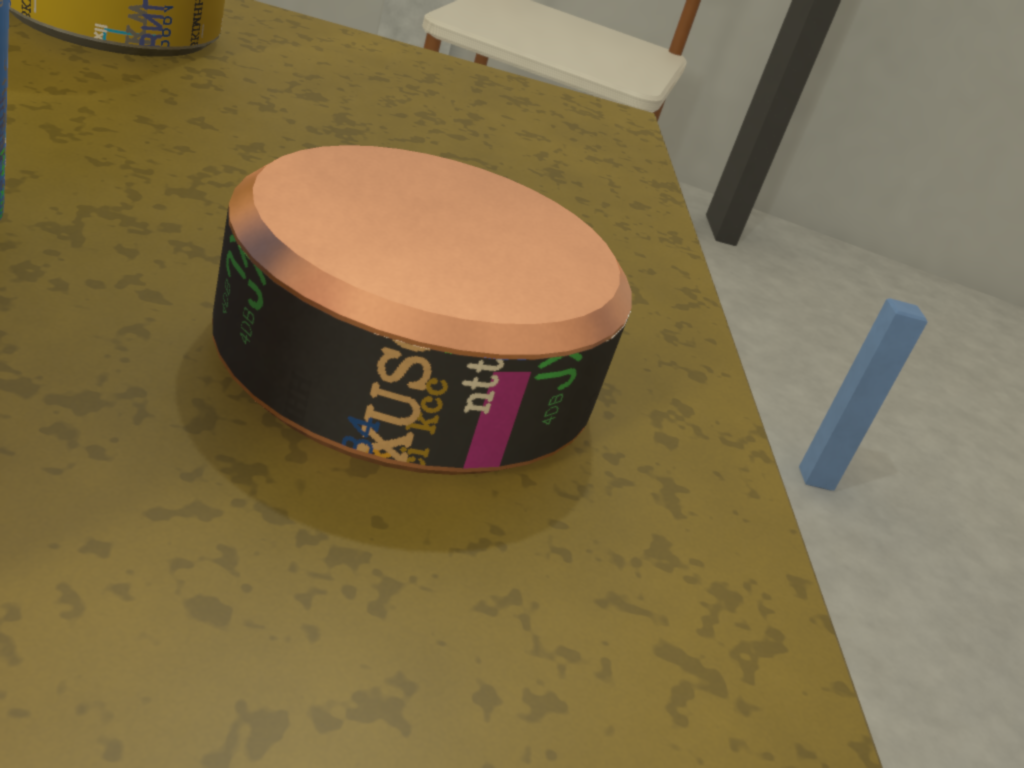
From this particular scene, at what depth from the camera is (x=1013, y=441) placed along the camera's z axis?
6.962 feet

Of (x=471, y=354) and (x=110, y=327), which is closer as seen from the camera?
(x=471, y=354)

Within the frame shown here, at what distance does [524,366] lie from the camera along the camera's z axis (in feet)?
0.627

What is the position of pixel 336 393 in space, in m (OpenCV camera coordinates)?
(-0.032, 0.002, 0.191)

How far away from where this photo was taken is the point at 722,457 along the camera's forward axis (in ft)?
0.785

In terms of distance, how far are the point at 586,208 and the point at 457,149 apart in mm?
50

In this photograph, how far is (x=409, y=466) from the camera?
19.8 centimetres

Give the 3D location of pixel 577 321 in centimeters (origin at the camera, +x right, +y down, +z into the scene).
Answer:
(1.2, -1.2, 19.9)

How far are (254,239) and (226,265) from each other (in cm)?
1.3

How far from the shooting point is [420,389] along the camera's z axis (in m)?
0.189

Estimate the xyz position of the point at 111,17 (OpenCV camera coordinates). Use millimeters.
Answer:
(-128, -117, 337)

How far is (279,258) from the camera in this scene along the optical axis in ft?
0.623

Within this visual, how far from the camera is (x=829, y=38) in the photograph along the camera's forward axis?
2.659 meters

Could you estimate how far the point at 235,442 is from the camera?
19.6 cm

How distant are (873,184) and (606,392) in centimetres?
275.8

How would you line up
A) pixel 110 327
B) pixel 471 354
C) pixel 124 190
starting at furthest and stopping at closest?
pixel 124 190 > pixel 110 327 > pixel 471 354

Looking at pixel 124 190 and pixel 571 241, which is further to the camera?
pixel 124 190

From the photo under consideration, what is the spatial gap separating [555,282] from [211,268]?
0.088 metres

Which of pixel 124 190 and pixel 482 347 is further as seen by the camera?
pixel 124 190

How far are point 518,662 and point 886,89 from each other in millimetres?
2797

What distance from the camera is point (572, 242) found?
0.228m

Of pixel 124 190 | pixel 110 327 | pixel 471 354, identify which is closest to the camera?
pixel 471 354
